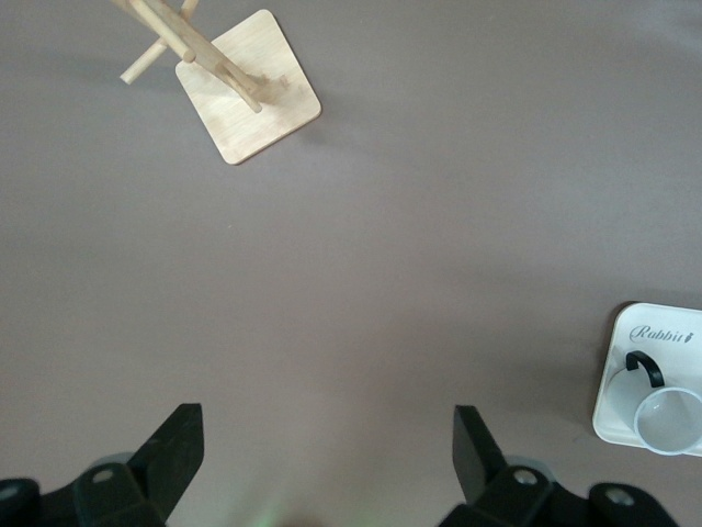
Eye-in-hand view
How far back from the lens is the spot at (668,462), in m? Format: JSON Answer: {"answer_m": 0.649}
What distance is there between the spot at (668,462) and the spot at (98,300), in m? Format: JSON Answer: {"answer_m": 0.928}
How far would I have to move to get from the spot at (527,171) to the spot at (587,137) in a straight line, in m? Format: JSON Answer: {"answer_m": 0.092}
